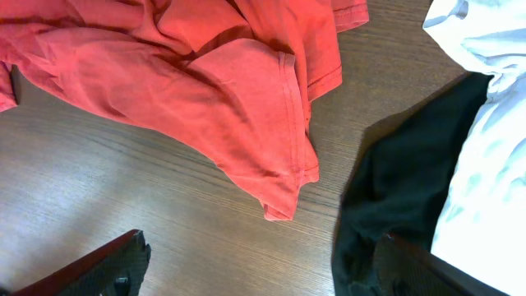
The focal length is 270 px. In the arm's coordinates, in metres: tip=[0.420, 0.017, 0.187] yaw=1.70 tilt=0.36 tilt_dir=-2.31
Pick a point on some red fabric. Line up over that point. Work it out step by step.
Red fabric: pixel (207, 71)
Where the gripper would land: (303, 155)
Gap right in the image ≈ -0.100 m
Gap up in the image ≈ 0.084 m
Image right, in the arm's axes = (cos(yaw), sin(yaw)) = (cos(1.70), sin(1.70)) = (-0.129, 0.992)
Image up, in the arm's axes = (-sin(yaw), cos(yaw)) = (-0.992, -0.129)
Move = gap right · image right + gap up · image up = -0.100 · (-0.129, 0.992) + 0.084 · (-0.992, -0.129) = (-0.070, -0.110) m
Target = tip + move = (0.420, 0.017) + (-0.070, -0.110) = (0.350, -0.093) m
Distance to move = √((-0.070)² + (-0.110)²) = 0.130 m
Lined up before the move (within 0.02 m)? 0.130 ≥ 0.02, so no
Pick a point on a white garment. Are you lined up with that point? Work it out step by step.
White garment: pixel (475, 28)
Where the gripper would land: (303, 155)
Gap right in the image ≈ 0.137 m
Gap up in the image ≈ 0.112 m
Image right, in the arm's axes = (cos(yaw), sin(yaw)) = (cos(1.70), sin(1.70)) = (-0.129, 0.992)
Image up, in the arm's axes = (-sin(yaw), cos(yaw)) = (-0.992, -0.129)
Move = gap right · image right + gap up · image up = 0.137 · (-0.129, 0.992) + 0.112 · (-0.992, -0.129) = (-0.129, 0.121) m
Target = tip + move = (0.420, 0.017) + (-0.129, 0.121) = (0.291, 0.138) m
Distance to move = √((-0.129)² + 0.121²) = 0.177 m
Lined up (within 0.02 m)? 0.177 ≥ 0.02, so no
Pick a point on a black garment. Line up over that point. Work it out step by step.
Black garment: pixel (395, 196)
Where the gripper would land: (303, 155)
Gap right in the image ≈ 0.085 m
Gap up in the image ≈ -0.033 m
Image right, in the arm's axes = (cos(yaw), sin(yaw)) = (cos(1.70), sin(1.70)) = (-0.129, 0.992)
Image up, in the arm's axes = (-sin(yaw), cos(yaw)) = (-0.992, -0.129)
Move = gap right · image right + gap up · image up = 0.085 · (-0.129, 0.992) + (-0.033) · (-0.992, -0.129) = (0.022, 0.089) m
Target = tip + move = (0.420, 0.017) + (0.022, 0.089) = (0.442, 0.106) m
Distance to move = √(0.022² + 0.089²) = 0.092 m
Lined up before the move (within 0.02 m)? 0.092 ≥ 0.02, so no
